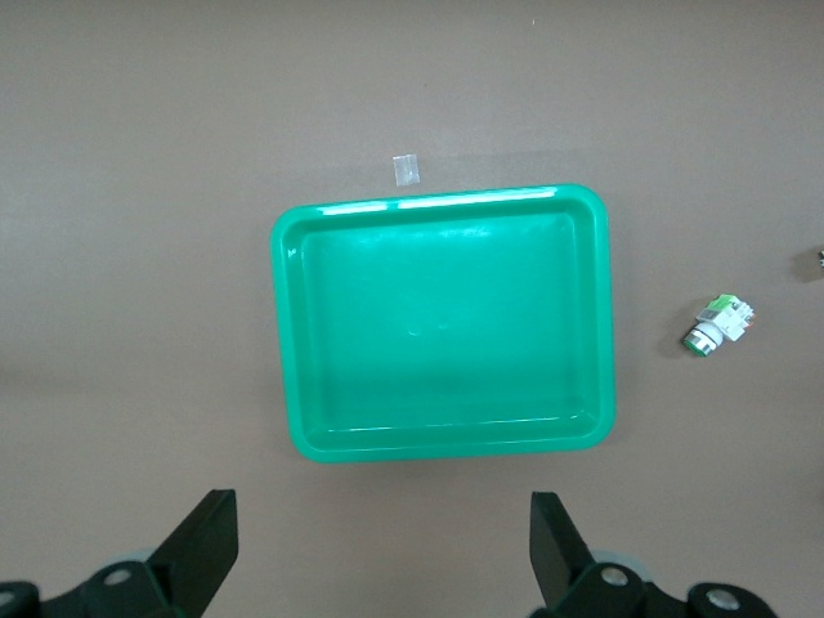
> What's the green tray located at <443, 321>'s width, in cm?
33.0 cm
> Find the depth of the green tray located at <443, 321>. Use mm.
523 mm
